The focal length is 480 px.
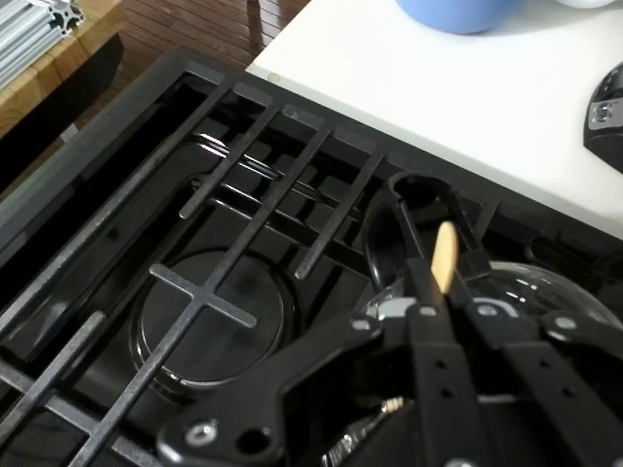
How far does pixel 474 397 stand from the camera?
86mm

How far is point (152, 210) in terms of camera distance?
42.4 centimetres

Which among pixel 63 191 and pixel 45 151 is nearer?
pixel 63 191

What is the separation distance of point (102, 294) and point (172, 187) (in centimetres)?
10.8

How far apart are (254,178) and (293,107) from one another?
73 millimetres

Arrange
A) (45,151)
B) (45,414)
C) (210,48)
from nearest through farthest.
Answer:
1. (45,414)
2. (45,151)
3. (210,48)

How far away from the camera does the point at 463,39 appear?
51.1cm

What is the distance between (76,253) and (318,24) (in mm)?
345

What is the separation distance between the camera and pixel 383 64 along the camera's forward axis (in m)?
0.49

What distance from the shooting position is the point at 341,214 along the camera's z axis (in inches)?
14.35

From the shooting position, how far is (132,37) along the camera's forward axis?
183.8 centimetres

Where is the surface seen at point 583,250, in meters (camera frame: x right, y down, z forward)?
(0.211, 0.013, 0.355)

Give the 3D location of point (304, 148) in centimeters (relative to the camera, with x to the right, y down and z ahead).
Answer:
(-0.5, -7.0, 39.4)

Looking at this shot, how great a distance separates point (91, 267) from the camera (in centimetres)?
39.7

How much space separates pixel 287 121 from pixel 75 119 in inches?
12.82

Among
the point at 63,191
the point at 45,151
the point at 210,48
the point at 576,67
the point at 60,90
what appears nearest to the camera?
the point at 63,191

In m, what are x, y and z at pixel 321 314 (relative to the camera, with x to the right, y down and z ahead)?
(0.008, 0.064, 0.375)

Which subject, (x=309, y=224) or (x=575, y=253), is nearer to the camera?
(x=575, y=253)

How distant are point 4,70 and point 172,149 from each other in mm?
245

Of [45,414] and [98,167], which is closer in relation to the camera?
[45,414]

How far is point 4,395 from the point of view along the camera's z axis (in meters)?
0.35

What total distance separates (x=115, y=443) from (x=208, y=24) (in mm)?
1849

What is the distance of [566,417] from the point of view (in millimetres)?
79
